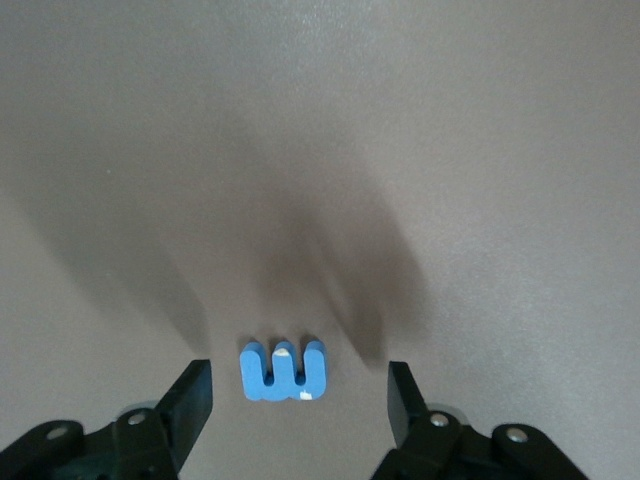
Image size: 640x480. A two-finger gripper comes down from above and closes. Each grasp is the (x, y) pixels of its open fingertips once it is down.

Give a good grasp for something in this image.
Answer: [[279, 312], [293, 421]]

